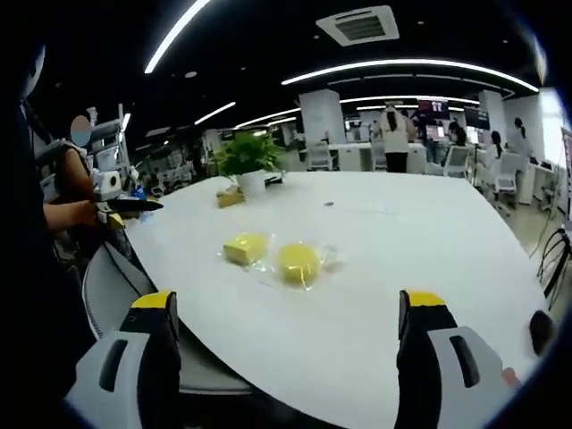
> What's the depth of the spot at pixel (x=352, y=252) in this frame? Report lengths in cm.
Approximately 39.8 centimetres.
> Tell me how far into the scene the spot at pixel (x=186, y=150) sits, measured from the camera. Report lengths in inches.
194.6 inches.
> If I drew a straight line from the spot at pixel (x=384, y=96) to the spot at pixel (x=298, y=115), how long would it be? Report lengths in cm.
It comes to 291.0 centimetres.
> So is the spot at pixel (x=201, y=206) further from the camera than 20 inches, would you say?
Yep.
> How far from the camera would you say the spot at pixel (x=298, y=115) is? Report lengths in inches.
Its depth is about 205.7 inches.
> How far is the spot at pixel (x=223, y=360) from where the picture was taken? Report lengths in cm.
Roughly 19.6 centimetres.
